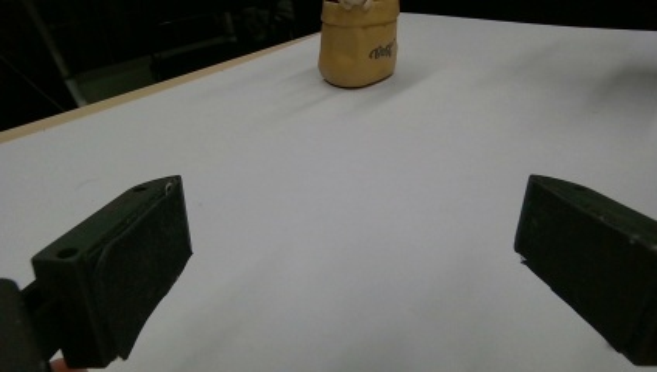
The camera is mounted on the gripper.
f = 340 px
Q: Please report the distance between the lens and the tan pot at x=360, y=47.
1: 61cm
2: 115cm
3: 32cm
A: 3
Q: How far back from the lens is the spot at pixel x=391, y=306?
1: 15cm
2: 6cm
3: 10cm
4: 4cm
A: 1
Q: If I'm looking through this camera, how far away is the spot at pixel x=389, y=270?
1: 30cm
2: 16cm
A: 2
Q: What depth does the camera see the spot at pixel x=360, y=312 at?
1: 15cm
2: 26cm
3: 48cm
A: 1
Q: Say which is nearer to the lens: the spot at pixel x=510, y=231 or the spot at pixel x=268, y=335.
1: the spot at pixel x=510, y=231
2: the spot at pixel x=268, y=335
A: 2
Q: I want to know how far the spot at pixel x=546, y=309 is from the camera.
1: 14cm
2: 20cm
3: 10cm
A: 1
